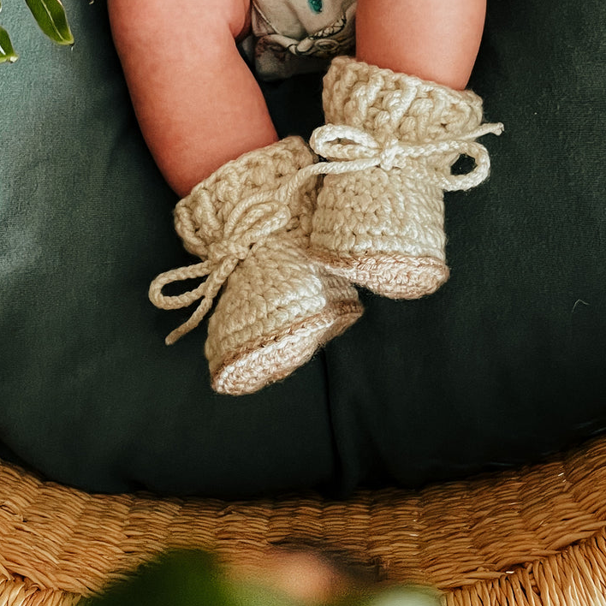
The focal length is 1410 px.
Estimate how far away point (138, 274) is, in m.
0.55
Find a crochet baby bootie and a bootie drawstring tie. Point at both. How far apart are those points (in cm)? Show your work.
Crochet baby bootie: pixel (257, 270), depth ≈ 50.0 cm
Bootie drawstring tie: pixel (400, 155), depth ≈ 49.9 cm
Offset across the image ≈ 6.5 cm
Depth offset = 50.0 - 49.9 = 0.1 cm
Distance = √(offset across the image² + depth offset²) = √(6.5² + 0.1²) = 6.5 cm
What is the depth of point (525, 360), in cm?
53.1
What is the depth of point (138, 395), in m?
0.54
